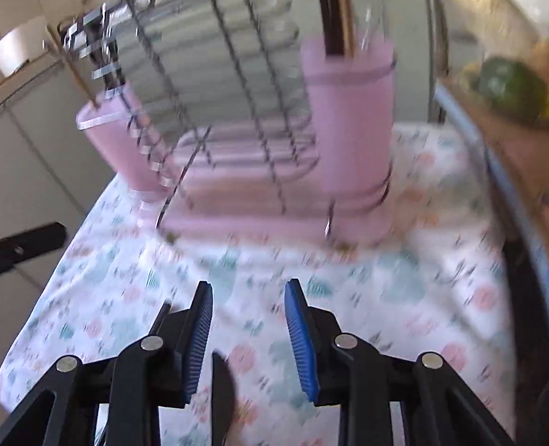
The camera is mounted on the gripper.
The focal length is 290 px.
(1) From the point at column 234, row 9, how far is the point at column 472, row 256? Measure in inches.
Solution: around 35.2 inches
(2) nearer the camera? the point at column 421, row 324 or the point at column 303, row 266
Solution: the point at column 421, row 324
(3) Estimate how far from the lens the point at column 374, row 78 is. Measure in inches.
Solution: around 5.5 inches
(4) please estimate depth for the point at column 458, row 103
Measure in inches.
Solution: around 13.1 inches
(5) Can you tell me whether the point at column 472, row 256 or the point at column 234, row 9 is closer to the camera?
Solution: the point at column 472, row 256
(6) Please tell me the depth of the point at column 344, row 212 as seen from the camera. Measure in inches.
Solution: around 9.2 inches
